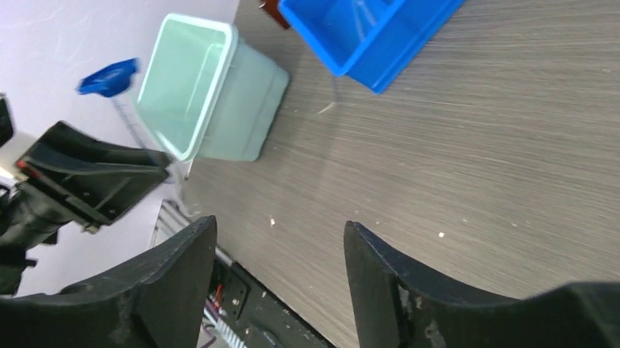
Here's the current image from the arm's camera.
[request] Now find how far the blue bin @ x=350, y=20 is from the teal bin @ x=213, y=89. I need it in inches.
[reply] 9.0 inches
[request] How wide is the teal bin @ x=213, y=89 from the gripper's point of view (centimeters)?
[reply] 20.1 centimeters
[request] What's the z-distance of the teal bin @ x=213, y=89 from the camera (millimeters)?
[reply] 497 millimeters
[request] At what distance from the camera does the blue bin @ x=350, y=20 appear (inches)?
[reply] 20.3 inches
